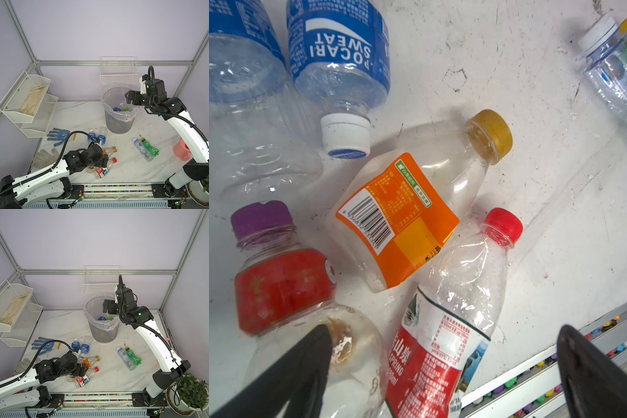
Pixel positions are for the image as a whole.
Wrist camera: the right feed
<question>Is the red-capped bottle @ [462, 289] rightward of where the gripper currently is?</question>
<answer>Yes.</answer>
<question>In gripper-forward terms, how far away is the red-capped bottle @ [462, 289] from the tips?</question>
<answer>6.0 cm.</answer>
